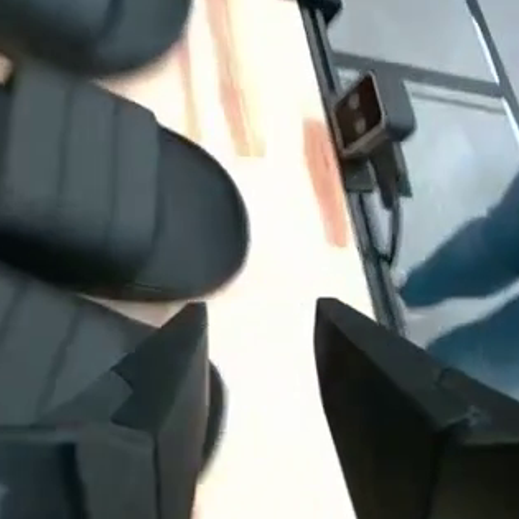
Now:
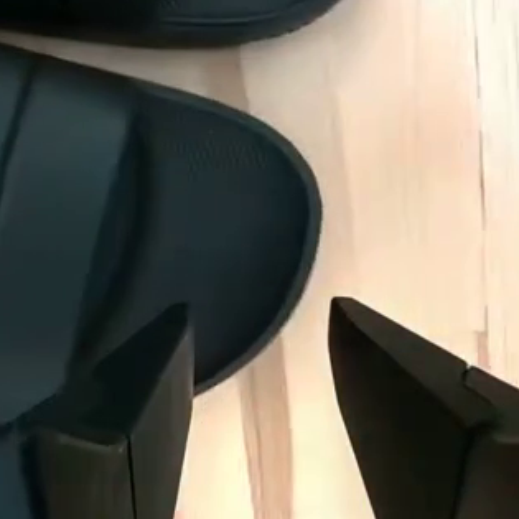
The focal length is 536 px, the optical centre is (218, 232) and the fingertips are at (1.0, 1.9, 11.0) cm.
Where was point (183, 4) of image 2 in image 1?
[151, 273]
